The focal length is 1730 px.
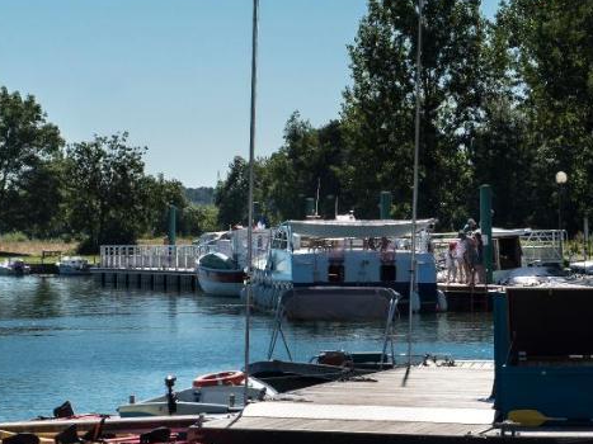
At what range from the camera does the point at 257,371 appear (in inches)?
1244

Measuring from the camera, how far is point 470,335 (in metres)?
60.8

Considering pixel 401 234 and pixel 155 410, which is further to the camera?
pixel 401 234

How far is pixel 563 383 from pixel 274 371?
9.64m

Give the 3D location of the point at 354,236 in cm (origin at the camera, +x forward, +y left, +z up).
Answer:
(7429, -251, -63)

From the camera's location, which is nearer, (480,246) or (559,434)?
(559,434)

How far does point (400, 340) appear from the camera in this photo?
56.4 meters

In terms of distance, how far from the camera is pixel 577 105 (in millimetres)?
76256

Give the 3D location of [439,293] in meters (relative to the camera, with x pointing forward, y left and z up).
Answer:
(73.99, -6.14, -3.07)

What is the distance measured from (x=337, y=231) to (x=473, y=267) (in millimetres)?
7663

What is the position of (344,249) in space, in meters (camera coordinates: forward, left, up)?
(77.21, -2.16, -1.22)

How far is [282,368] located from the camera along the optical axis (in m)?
31.4

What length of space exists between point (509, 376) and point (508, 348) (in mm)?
431

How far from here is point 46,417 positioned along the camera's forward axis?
1183 inches

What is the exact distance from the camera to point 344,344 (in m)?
56.1

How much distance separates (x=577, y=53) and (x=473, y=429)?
4948 centimetres

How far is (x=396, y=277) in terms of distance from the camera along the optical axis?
244ft

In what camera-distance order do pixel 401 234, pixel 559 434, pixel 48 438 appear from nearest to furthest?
pixel 559 434 < pixel 48 438 < pixel 401 234

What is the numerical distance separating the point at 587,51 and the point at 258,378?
39833 millimetres

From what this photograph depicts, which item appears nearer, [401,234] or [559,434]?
[559,434]

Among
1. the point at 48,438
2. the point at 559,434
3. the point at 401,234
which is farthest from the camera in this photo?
the point at 401,234

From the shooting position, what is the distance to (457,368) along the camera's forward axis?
30.5 m

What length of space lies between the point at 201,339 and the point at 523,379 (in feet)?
136
